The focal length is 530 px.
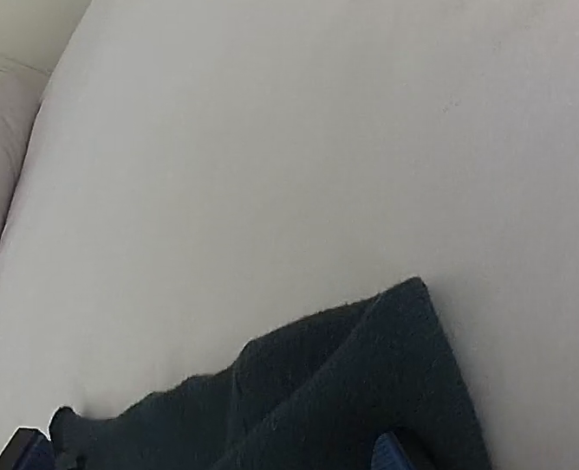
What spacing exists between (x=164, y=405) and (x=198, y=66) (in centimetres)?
20.9

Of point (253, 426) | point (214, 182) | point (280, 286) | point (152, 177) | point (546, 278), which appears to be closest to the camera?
point (546, 278)

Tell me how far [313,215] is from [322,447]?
0.263 ft

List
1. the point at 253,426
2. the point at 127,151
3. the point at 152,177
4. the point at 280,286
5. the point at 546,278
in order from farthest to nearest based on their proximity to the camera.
1. the point at 127,151
2. the point at 152,177
3. the point at 280,286
4. the point at 253,426
5. the point at 546,278

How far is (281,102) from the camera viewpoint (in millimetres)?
224

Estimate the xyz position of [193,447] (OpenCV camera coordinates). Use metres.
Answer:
(-0.033, 0.075, 0.177)

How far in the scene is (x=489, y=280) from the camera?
12.1cm

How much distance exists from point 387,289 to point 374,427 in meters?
0.039

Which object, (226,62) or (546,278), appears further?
(226,62)

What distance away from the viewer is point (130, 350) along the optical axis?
0.259 meters

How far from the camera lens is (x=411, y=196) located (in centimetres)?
15.0

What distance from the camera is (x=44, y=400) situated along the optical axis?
34.8 cm

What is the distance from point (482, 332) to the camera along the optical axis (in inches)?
4.61

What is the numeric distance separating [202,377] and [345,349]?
74 millimetres

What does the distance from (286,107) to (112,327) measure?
0.159 m

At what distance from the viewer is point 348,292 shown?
156 mm

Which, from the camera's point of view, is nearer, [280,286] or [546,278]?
[546,278]

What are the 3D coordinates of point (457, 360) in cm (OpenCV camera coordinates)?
(4.0, 2.8, 11.9)

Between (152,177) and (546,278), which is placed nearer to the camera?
(546,278)

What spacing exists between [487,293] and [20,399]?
415 mm

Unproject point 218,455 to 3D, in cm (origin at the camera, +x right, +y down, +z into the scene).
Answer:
(-2.2, 7.3, 16.6)

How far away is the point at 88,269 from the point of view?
35.4cm

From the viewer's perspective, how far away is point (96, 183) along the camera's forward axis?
41.3cm
